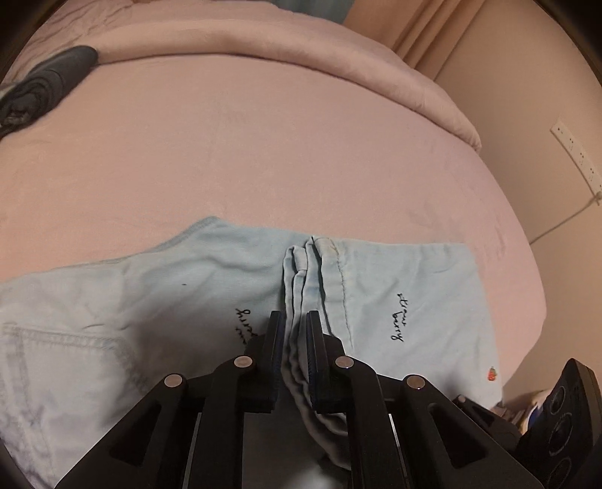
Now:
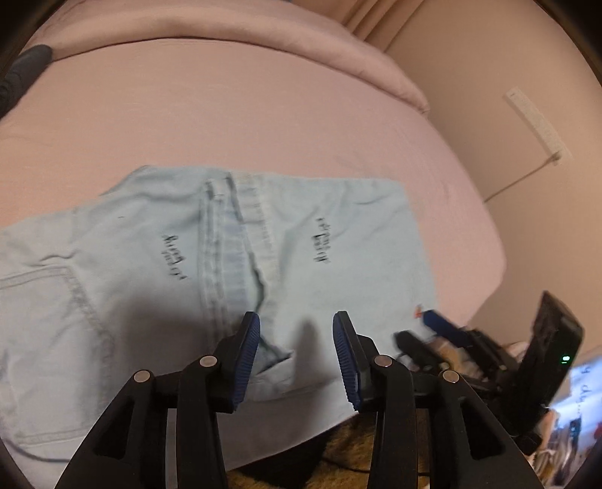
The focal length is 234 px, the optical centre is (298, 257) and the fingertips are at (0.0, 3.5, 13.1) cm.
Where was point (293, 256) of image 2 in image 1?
[371, 338]
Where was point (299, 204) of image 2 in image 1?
[379, 277]
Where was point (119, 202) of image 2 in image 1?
[179, 264]
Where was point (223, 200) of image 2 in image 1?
[307, 275]
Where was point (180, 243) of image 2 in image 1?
[252, 318]
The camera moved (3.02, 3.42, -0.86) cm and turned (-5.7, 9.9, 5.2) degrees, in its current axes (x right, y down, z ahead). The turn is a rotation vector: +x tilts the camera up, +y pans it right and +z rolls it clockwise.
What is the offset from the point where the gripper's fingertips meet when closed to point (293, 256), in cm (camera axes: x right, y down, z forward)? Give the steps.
Same point in image 1: (371, 338)
Lens distortion: small
Corrected for the turn = (371, 338) rotated by (5.7, -9.9, -5.2) degrees = (333, 305)
Shift in y = 305 - 256 = 49 px
Pixels from centre = 305 - 257 = 48 px
Depth = (focal length · move down - pixels from centre · move ahead) / shift = (234 · 3.42 - 48 · (-0.86)) / 49 = (800.28 - (-41.28)) / 49 = 841.56 / 49 = 17.2 cm
Right of the camera = (x - centre x) · depth / focal length = (293 - 298) · 17.2 / 234 = -0.4 cm
Down from the camera = (y - centre y) · depth / focal length = (256 - 257) · 17.2 / 234 = -0.1 cm
From the fingertips = (right, down, depth) - fingertips = (-0.4, -0.1, 17.2) - (0.0, 3.5, 13.1) = (-0.4, -3.6, 4.1) cm
Is that point where the fingertips would close? no
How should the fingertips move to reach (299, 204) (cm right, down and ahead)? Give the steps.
Same point in image 1: (379, 277)
Lens distortion: small
Corrected for the turn = (379, 277) rotated by (5.7, -9.9, -5.2) degrees = (336, 248)
Shift in y = 248 - 204 = 44 px
Pixels from centre = 248 - 257 = -9 px
Depth = (focal length · move down - pixels from centre · move ahead) / shift = (234 · 3.42 - (-9) · (-0.86)) / 44 = (800.28 - 7.74) / 44 = 792.54 / 44 = 18.0 cm
Right of the camera = (x - centre x) · depth / focal length = (299 - 298) · 18.0 / 234 = 0.1 cm
Down from the camera = (y - centre y) · depth / focal length = (204 - 257) · 18.0 / 234 = -4.1 cm
From the fingertips = (right, down, depth) - fingertips = (0.1, -4.1, 18.0) - (0.0, 3.5, 13.1) = (0.1, -7.6, 4.9) cm
Is that point where the fingertips would close? no
